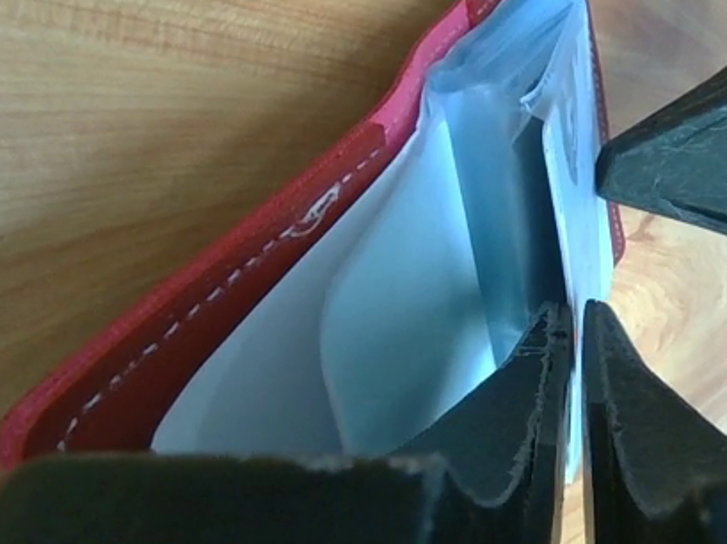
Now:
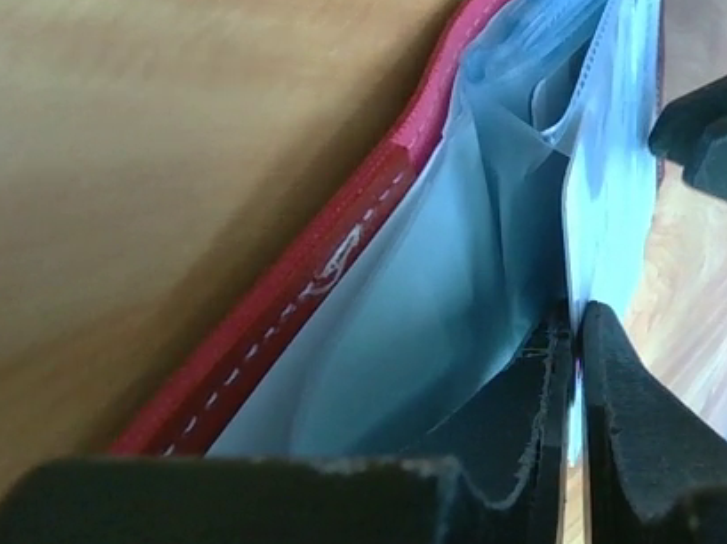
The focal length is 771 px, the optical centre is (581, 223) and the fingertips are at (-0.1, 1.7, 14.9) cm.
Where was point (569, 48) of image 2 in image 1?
[525, 79]
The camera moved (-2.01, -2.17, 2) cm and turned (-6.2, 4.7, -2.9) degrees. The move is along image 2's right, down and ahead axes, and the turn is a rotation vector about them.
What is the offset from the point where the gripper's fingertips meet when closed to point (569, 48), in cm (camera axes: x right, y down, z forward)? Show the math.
In image 1: (525, 79)
Lens distortion: small
With the camera's turn undone = (525, 79) rotated by (6.2, -4.7, 2.9) degrees = (468, -16)
Shift in x = 468 - 569 = -101 px
Pixels from centre = 468 - 581 = -113 px
Depth = (focal length * move right - pixels from centre * move ahead) / shift = (771 * (-2.01) - (-113) * 2) / (-101) = (-1549.71 - (-226)) / (-101) = -1323.71 / (-101) = 13.1 cm
Right of the camera = (x - centre x) * depth / focal length = (569 - 581) * 13.1 / 771 = -0.2 cm
Down from the camera = (y - centre y) * depth / focal length = (48 - 223) * 13.1 / 771 = -3.0 cm
From the fingertips = (right, down, depth) - fingertips = (-0.2, -3.0, 13.1) - (-0.1, 1.7, 14.9) = (-0.1, -4.7, -1.8) cm
Between the fingers? no
